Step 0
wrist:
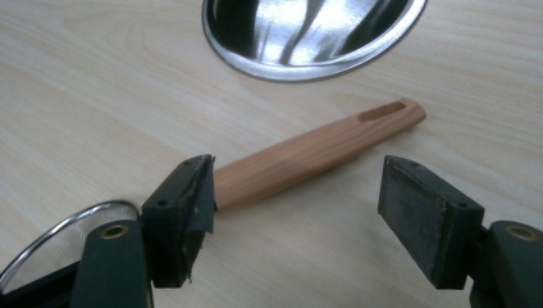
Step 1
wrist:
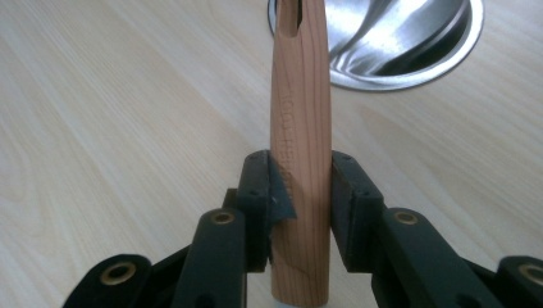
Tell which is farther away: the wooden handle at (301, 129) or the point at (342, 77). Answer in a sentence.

Between the wooden handle at (301, 129) and the point at (342, 77), the one lying at greater depth is the point at (342, 77).

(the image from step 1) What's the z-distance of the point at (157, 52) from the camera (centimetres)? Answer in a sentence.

The distance from the camera to the point at (157, 52) is 19.5 cm.

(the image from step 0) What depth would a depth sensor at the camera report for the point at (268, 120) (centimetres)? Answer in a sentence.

From the lens, the point at (268, 120) is about 15.6 cm away.

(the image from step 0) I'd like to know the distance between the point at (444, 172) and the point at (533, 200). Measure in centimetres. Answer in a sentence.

The distance from the point at (444, 172) to the point at (533, 200) is 3.4 cm.

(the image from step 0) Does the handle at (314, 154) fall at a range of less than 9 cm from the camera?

No

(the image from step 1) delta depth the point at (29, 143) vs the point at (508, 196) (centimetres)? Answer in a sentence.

From the camera, the point at (29, 143) is more distant than the point at (508, 196) by 3.4 cm.

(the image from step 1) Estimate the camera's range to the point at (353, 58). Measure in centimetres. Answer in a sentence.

The point at (353, 58) lies at roughly 17.6 cm from the camera.

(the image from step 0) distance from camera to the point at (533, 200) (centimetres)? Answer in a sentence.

Looking through the camera, the point at (533, 200) is about 11.6 cm away.

